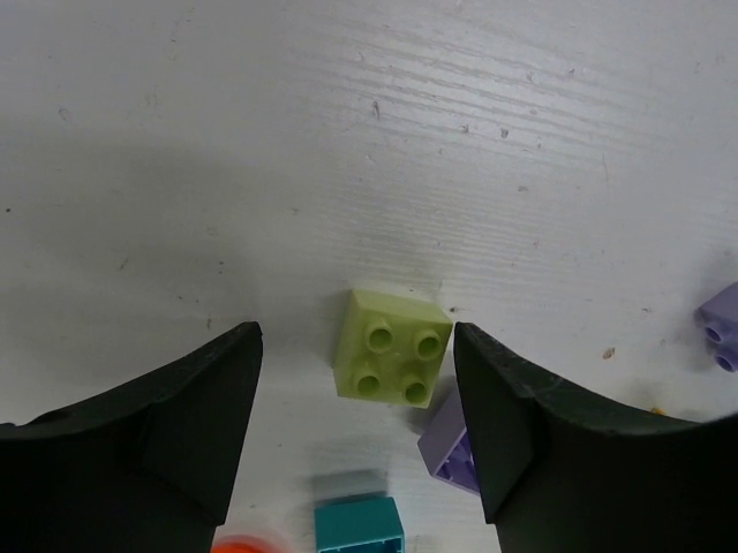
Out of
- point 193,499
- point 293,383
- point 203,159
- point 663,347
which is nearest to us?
point 193,499

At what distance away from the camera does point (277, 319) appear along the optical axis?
0.154 meters

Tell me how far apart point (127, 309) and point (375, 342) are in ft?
0.264

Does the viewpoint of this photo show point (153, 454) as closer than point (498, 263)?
Yes

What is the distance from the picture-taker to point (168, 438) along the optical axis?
0.084 metres

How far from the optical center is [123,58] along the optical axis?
0.125 m

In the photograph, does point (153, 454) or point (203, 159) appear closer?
point (153, 454)

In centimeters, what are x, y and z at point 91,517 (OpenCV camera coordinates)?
(-4.0, 3.3, 6.4)

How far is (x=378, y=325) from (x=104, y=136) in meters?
0.097

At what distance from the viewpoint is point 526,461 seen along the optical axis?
0.259 ft

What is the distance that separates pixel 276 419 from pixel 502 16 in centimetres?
15.5

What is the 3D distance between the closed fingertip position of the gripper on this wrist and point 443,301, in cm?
3.5

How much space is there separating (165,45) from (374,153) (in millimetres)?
67

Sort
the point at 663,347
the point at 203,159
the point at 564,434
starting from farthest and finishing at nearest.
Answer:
1. the point at 663,347
2. the point at 203,159
3. the point at 564,434

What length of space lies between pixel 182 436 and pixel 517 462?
0.065 meters

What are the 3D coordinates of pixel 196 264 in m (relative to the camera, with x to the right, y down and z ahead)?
(-0.056, -0.006, 0.144)

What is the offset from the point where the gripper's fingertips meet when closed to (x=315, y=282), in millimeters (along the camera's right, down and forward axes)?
(-13, -16, 3)

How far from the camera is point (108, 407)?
0.080 metres

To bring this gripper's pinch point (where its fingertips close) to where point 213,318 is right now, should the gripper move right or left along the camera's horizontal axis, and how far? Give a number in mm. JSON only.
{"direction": "left", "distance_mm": 47}

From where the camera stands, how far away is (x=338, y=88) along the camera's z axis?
137 mm

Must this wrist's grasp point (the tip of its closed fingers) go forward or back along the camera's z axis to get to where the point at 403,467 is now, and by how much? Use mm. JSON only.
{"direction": "forward", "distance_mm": 30}

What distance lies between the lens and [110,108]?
0.128 m

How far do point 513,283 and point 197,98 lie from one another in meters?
0.121

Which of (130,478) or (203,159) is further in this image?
(203,159)

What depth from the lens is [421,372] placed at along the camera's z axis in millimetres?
144

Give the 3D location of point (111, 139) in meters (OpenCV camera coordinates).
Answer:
(-0.076, -0.042, 0.130)

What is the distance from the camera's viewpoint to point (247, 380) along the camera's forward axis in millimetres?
134
